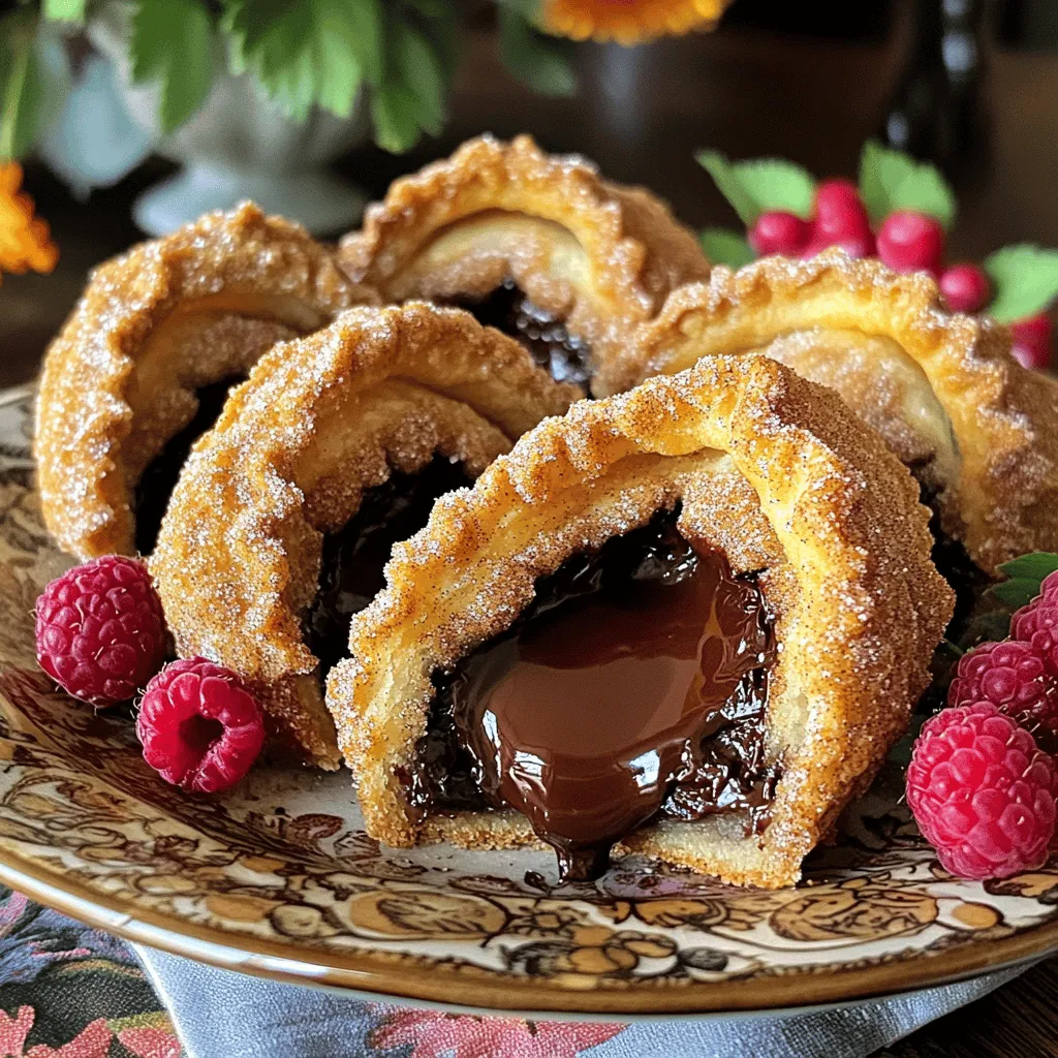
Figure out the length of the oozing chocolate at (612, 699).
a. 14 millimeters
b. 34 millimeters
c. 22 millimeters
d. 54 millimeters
d

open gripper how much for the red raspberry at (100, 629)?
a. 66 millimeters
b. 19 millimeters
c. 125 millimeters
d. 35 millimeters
b

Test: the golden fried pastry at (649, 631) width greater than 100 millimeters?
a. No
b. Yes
a

